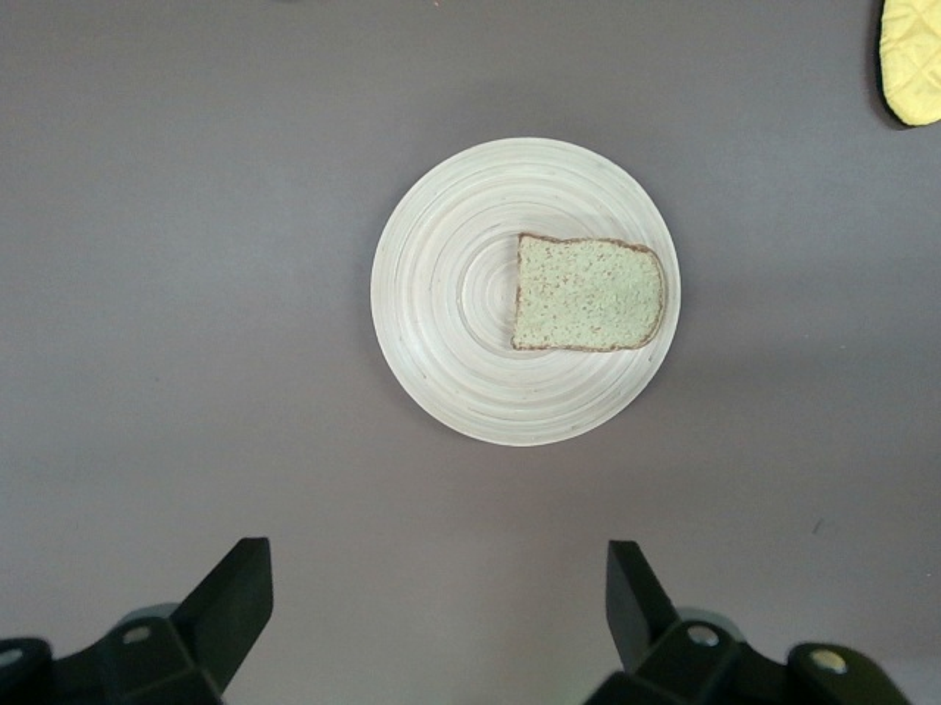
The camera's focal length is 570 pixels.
1. In a straight line, how far is the bread at pixel (590, 294) from the fingertips? Answer in a sentence.
The Euclidean distance from the gripper fingertips to the bread at pixel (590, 294) is 43.0cm.
2. Measured only along the gripper's pointing direction, how far away from the fingertips is the plate at pixel (443, 293)? Answer in a sentence.
The fingertips would come level with the plate at pixel (443, 293) after a forward move of 43.4cm.
